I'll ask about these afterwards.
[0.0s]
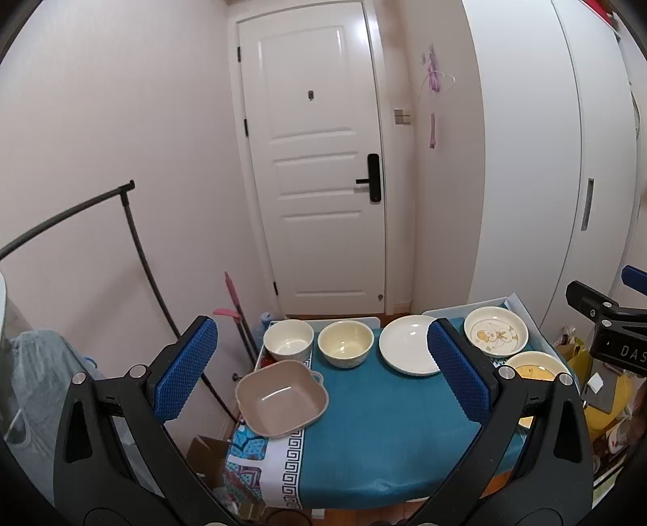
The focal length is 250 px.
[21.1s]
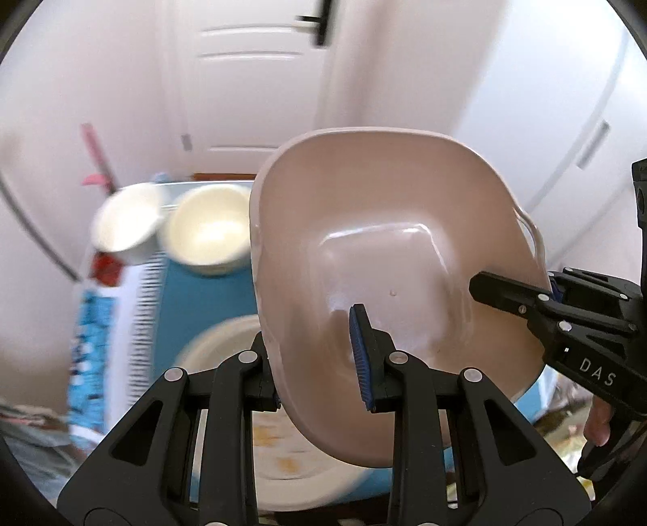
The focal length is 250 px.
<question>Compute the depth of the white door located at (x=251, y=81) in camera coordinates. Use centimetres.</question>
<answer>75.1 cm</answer>
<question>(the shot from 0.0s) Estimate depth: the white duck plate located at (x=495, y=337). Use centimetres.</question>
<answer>43.4 cm</answer>
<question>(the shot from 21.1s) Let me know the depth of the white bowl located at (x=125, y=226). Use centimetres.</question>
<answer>22.4 cm</answer>
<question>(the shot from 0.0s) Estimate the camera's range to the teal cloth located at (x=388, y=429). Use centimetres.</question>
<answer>31.1 cm</answer>
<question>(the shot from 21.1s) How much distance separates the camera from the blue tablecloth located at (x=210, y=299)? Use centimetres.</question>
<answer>23.8 cm</answer>
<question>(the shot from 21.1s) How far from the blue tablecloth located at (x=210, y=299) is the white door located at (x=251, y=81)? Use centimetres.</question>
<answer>88.5 cm</answer>
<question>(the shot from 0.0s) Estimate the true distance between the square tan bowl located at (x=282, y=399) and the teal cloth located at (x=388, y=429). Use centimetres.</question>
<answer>19.2 cm</answer>
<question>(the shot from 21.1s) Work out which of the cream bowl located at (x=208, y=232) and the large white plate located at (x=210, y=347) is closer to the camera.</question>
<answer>The large white plate</answer>
